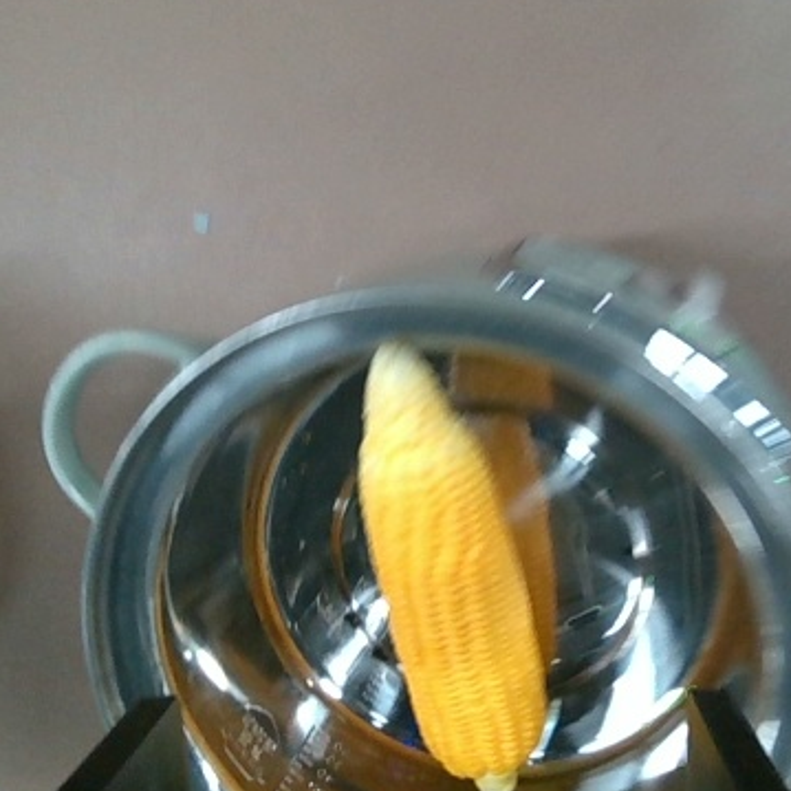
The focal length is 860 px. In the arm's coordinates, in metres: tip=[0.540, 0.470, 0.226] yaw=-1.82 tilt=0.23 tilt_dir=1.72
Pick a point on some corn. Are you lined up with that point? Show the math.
Corn: pixel (435, 525)
Going straight down, the gripper lands at: (556, 463)
Offset right in the picture ≈ -0.029 m
Offset up in the picture ≈ -0.002 m
Picture right, in the arm's axes = (cos(yaw), sin(yaw)) = (cos(-1.82), sin(-1.82)) = (-0.247, -0.969)
Picture up, in the arm's axes = (-sin(yaw), cos(yaw)) = (0.969, -0.247)
Move = offset right · picture right + offset up · picture up = -0.029 · (-0.247, -0.969) + (-0.002) · (0.969, -0.247) = (0.005, 0.029) m
New position = tip + move = (0.540, 0.470) + (0.005, 0.029) = (0.545, 0.499) m
Distance to move = √(0.005² + 0.029²) = 0.029 m
Lined up (within 0.02 m)? 0.029 ≥ 0.02, so no
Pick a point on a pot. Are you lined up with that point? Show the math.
Pot: pixel (234, 602)
Going straight down, the gripper lands at: (556, 463)
Offset right in the picture ≈ -0.116 m
Offset up in the picture ≈ -0.049 m
Picture right, in the arm's axes = (cos(yaw), sin(yaw)) = (cos(-1.82), sin(-1.82)) = (-0.247, -0.969)
Picture up, in the arm's axes = (-sin(yaw), cos(yaw)) = (0.969, -0.247)
Move = offset right · picture right + offset up · picture up = -0.116 · (-0.247, -0.969) + (-0.049) · (0.969, -0.247) = (-0.019, 0.125) m
New position = tip + move = (0.540, 0.470) + (-0.019, 0.125) = (0.521, 0.595) m
Distance to move = √((-0.019)² + 0.125²) = 0.126 m
Lined up (within 0.02 m)? 0.126 ≥ 0.02, so no
